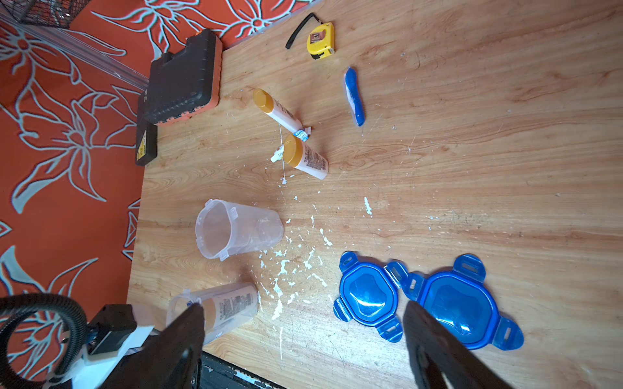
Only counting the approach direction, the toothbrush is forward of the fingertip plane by 0.349 m.
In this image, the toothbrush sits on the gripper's right.
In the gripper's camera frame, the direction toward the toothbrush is up.
